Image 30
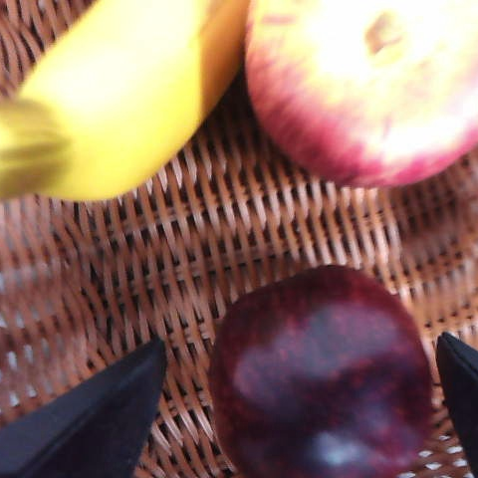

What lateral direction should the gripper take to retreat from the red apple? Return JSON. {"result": "left"}
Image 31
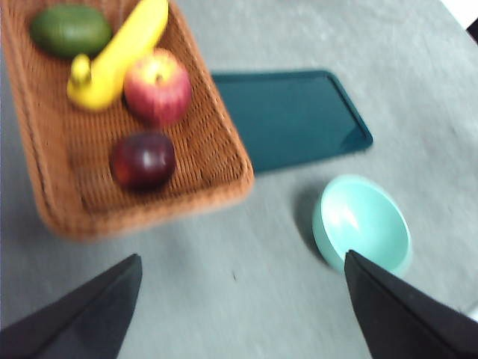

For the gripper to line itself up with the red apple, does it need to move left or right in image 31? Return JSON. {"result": "left"}
